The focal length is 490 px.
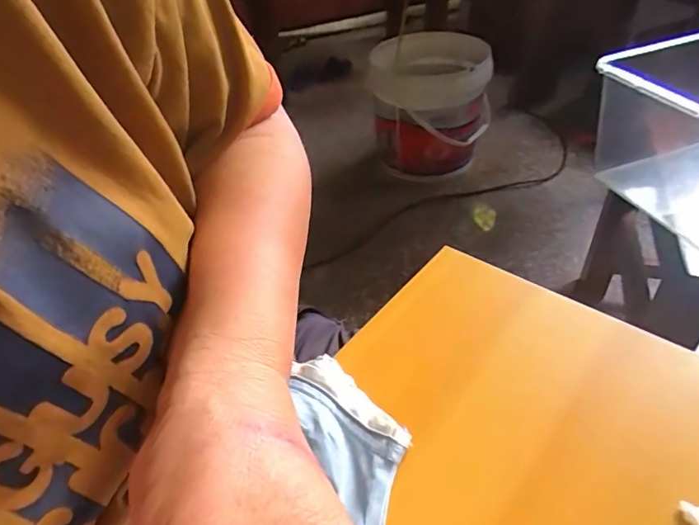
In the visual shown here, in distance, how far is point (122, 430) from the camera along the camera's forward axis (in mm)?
186

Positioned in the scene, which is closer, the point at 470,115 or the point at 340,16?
the point at 470,115

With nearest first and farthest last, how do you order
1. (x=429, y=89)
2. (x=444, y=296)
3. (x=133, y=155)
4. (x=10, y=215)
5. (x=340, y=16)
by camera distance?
(x=10, y=215) < (x=133, y=155) < (x=444, y=296) < (x=429, y=89) < (x=340, y=16)

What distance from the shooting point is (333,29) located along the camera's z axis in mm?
2649

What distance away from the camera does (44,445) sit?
0.163 meters

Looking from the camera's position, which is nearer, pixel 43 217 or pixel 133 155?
pixel 43 217

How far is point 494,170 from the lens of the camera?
1435mm

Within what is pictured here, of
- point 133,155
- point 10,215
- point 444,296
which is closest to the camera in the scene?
point 10,215

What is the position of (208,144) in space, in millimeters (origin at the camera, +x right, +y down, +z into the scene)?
(-71, -59, 247)

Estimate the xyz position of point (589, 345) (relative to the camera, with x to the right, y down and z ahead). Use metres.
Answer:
(0.139, 0.048, 0.291)

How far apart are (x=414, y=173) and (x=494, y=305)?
3.700 ft

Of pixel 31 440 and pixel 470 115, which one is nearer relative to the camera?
pixel 31 440

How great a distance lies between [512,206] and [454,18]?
1718 millimetres

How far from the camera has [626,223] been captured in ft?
2.750

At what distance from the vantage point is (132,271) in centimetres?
18.1

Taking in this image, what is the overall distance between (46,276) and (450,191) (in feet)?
4.088

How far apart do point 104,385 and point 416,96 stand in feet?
3.841

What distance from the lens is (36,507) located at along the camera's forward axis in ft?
0.537

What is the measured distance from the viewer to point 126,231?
181mm

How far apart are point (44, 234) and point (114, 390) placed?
0.064 meters

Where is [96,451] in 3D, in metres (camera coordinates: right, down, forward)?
(-0.093, 0.070, 0.179)

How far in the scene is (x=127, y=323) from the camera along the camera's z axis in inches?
7.02

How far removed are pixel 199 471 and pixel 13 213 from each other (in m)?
0.099
